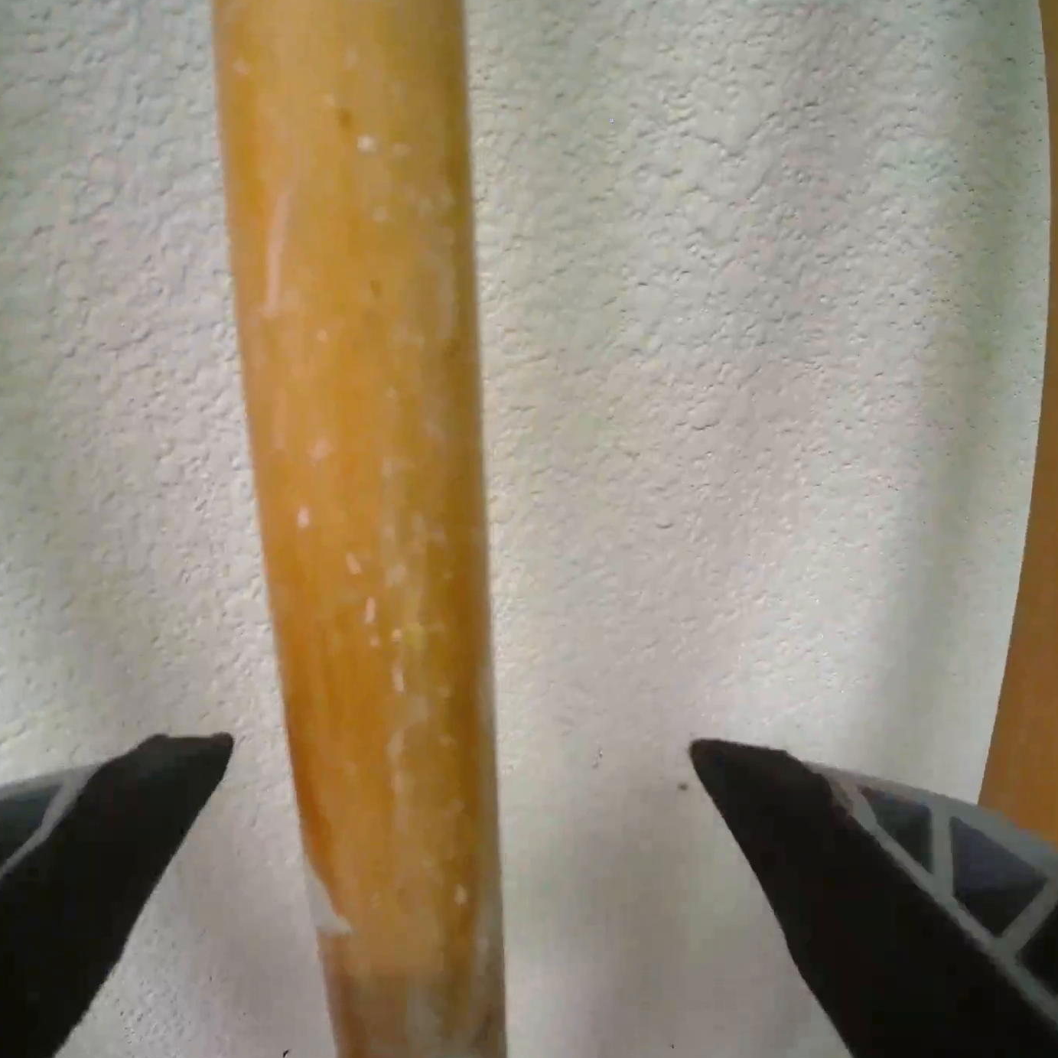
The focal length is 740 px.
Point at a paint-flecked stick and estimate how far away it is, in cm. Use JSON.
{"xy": [356, 437], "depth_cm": 5.9}
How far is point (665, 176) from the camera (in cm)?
16.3
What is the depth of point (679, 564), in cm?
21.5
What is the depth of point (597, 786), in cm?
24.8
